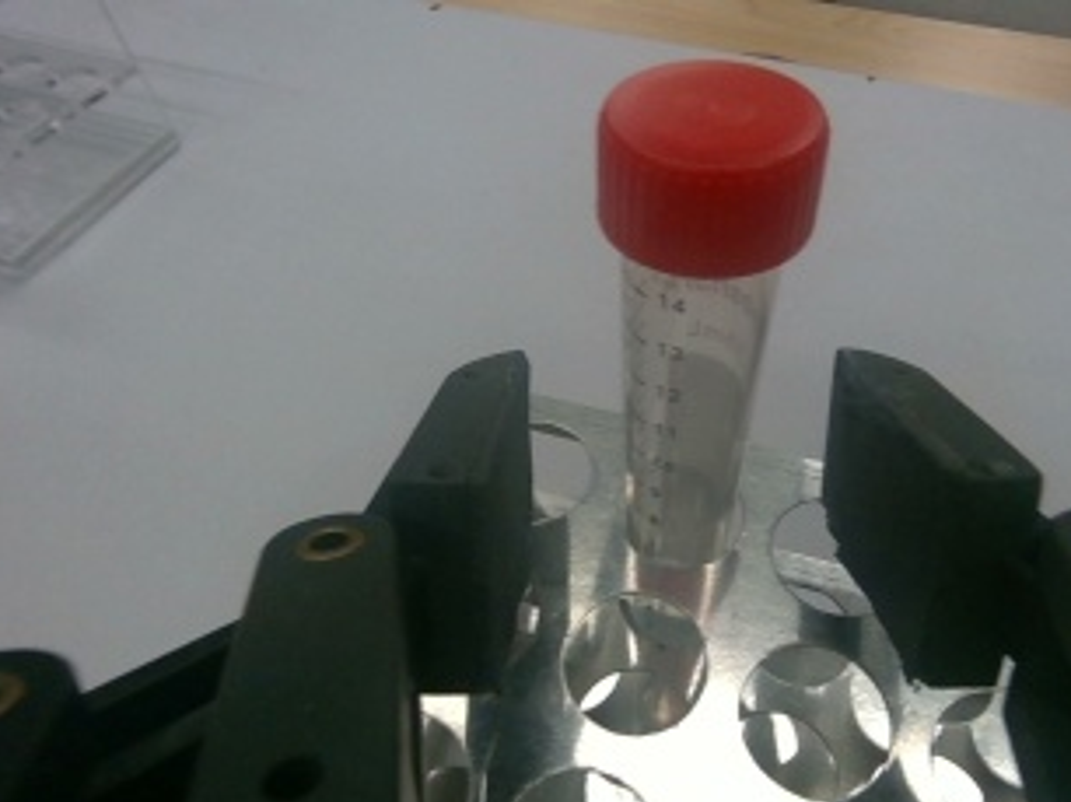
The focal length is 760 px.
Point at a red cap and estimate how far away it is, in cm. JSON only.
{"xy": [712, 124], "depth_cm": 6.6}
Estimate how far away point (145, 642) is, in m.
0.18
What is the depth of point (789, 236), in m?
0.07
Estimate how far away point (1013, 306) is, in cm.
23.6
